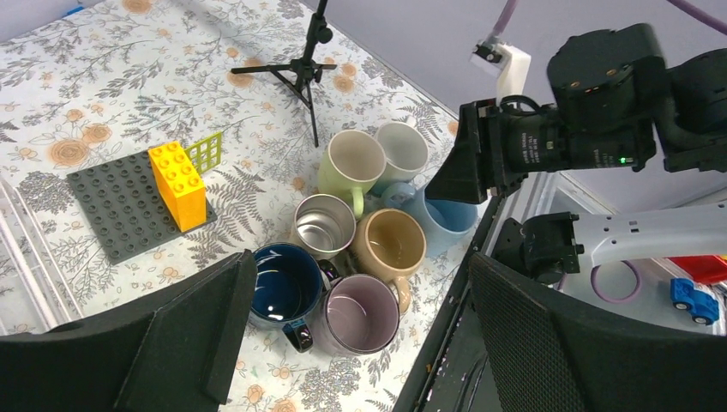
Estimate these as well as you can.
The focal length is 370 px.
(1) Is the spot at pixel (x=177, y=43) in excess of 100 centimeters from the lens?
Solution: No
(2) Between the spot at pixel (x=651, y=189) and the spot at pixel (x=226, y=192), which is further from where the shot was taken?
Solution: The spot at pixel (x=651, y=189)
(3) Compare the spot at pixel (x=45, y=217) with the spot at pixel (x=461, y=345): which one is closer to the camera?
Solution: The spot at pixel (x=45, y=217)
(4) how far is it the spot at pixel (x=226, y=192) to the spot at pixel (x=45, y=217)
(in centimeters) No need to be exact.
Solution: ~20 centimeters
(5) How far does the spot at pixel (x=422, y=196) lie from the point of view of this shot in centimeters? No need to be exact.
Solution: ~52 centimeters
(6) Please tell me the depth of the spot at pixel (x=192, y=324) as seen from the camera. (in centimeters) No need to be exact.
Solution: ~10 centimeters
